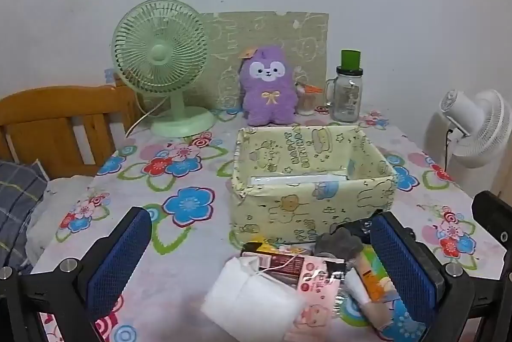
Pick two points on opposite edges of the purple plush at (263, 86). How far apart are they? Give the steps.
Real size ≈ 12.8 cm
Edge pixels: (244, 89), (293, 83)
Size in pixels = √((293 − 244)² + (89 − 83)²) = 49 px
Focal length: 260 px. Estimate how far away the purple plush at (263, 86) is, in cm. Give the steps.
Depth = focal length × real size / size in pixels = 260 × 12.8 / 49 = 67.9 cm
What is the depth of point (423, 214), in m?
0.343
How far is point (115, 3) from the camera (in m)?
0.625
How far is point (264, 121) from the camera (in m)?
0.663
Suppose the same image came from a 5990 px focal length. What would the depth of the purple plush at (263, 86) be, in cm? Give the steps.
Depth = focal length × real size / size in pixels = 5990 × 12.8 / 49 = 1564.7 cm
